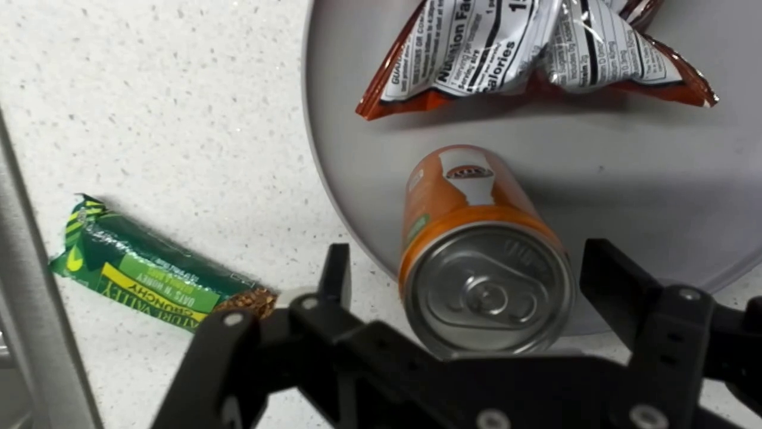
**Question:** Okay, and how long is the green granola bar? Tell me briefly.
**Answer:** At full length, the green granola bar measures close to 9.5 centimetres.

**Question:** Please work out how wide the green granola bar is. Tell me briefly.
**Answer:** Measured across, the green granola bar comes to 4.2 centimetres.

